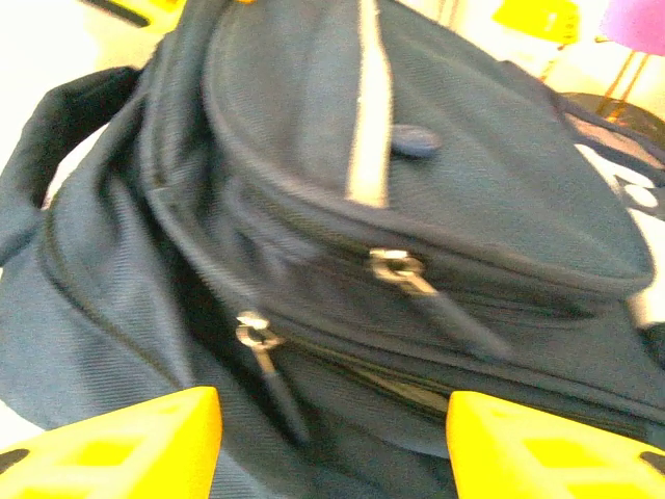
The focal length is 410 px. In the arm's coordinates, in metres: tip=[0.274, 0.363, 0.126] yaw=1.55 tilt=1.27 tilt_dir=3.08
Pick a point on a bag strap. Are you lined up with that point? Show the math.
Bag strap: at (81, 104)
Where the gripper would land, going straight down: (319, 477)
Offset right in the picture ≈ -0.129 m
Offset up in the picture ≈ 0.157 m
Picture right, in the arm's axes = (cos(yaw), sin(yaw)) = (cos(1.55), sin(1.55)) = (0.021, 1.000)
Picture up, in the arm's axes = (-sin(yaw), cos(yaw)) = (-1.000, 0.021)
Move = offset right × picture right + offset up × picture up = -0.129 × (0.021, 1.000) + 0.157 × (-1.000, 0.021) = (-0.160, -0.126) m
Goal = tip + move = (0.274, 0.363) + (-0.160, -0.126) = (0.114, 0.237) m
Distance to move = √((-0.160)² + (-0.126)²) = 0.204 m
Lined up (within 0.02 m)? 0.204 ≥ 0.02, so no
